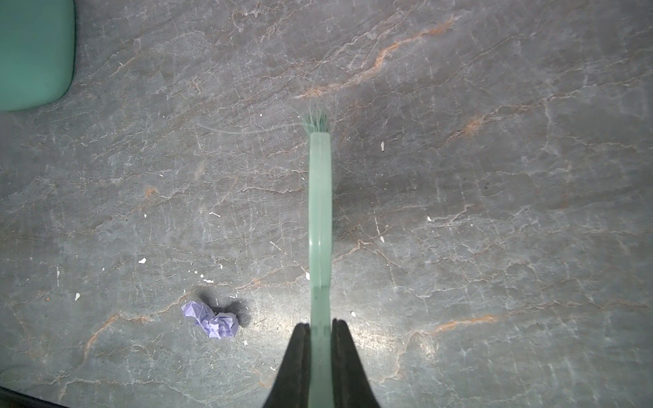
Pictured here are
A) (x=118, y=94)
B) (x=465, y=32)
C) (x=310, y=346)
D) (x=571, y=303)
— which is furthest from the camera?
(x=118, y=94)

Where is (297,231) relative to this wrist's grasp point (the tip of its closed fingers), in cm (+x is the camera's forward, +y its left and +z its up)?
(15.6, 2.2, 2.2)

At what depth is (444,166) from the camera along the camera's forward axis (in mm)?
223

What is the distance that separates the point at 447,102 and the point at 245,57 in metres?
0.23

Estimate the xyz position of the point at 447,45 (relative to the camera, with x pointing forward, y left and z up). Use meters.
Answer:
(0.229, -0.129, 0.148)

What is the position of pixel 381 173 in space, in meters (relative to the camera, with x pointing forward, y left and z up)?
(0.236, -0.065, 0.028)

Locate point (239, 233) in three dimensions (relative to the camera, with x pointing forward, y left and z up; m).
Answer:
(0.266, 0.092, -0.033)

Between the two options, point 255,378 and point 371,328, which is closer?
point 371,328

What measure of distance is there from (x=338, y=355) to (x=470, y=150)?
0.731 ft

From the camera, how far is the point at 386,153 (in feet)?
0.77

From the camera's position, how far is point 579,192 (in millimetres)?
199

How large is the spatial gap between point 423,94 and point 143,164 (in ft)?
1.14

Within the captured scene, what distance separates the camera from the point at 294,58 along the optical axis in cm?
26.3

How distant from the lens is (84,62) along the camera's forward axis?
0.33m

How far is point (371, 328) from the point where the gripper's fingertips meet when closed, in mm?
160

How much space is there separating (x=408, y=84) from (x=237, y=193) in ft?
0.71

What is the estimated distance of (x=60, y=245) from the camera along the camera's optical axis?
323mm

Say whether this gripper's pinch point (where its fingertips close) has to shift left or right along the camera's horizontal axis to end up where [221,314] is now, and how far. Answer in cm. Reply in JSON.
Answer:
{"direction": "left", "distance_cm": 10.4}

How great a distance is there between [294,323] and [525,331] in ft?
0.70

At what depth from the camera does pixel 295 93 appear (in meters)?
0.26

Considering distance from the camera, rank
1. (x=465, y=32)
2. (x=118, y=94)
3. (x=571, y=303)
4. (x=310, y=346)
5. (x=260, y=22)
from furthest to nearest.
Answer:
(x=118, y=94), (x=260, y=22), (x=465, y=32), (x=571, y=303), (x=310, y=346)

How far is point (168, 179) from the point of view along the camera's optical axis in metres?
0.29

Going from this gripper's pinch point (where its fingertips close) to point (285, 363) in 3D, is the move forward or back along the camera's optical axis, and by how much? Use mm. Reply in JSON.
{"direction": "back", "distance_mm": 24}

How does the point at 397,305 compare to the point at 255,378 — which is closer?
the point at 397,305

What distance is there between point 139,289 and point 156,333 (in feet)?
0.18

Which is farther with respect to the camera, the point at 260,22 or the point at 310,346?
the point at 260,22

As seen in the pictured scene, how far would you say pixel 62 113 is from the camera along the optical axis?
1.103ft
